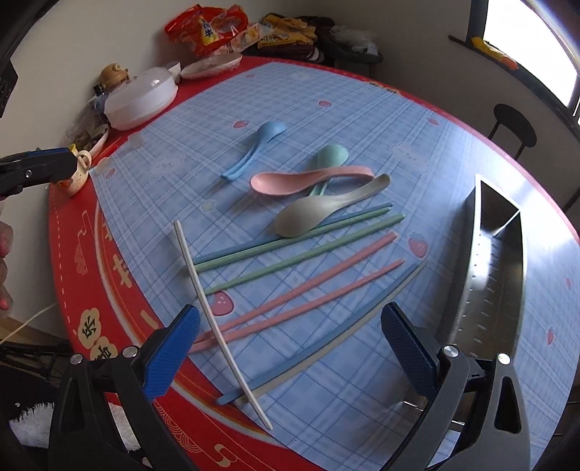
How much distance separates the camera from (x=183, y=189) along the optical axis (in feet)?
0.874

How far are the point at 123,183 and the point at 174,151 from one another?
0.106 m

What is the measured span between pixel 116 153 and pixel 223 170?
1.006 feet

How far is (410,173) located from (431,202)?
0.051 metres

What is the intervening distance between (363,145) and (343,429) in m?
0.339

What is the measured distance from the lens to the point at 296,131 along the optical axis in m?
0.312

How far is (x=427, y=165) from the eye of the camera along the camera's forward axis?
0.884 feet

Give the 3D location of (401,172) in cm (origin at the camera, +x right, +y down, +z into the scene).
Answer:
(15.2, -9.2, 26.1)

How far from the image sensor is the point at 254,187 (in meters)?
0.237

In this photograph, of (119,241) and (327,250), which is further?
(119,241)

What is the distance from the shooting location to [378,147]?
0.287 meters

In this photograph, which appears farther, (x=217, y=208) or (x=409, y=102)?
(x=409, y=102)

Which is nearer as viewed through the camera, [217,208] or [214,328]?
[214,328]

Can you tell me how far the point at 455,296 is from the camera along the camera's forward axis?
16.6 cm

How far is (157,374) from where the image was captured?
6.4 cm

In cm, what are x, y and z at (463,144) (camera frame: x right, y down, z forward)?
(34.1, -18.8, 30.3)

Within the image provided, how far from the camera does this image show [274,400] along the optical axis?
0.486 feet

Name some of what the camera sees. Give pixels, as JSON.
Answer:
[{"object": "steel utensil holder", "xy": [497, 275]}]
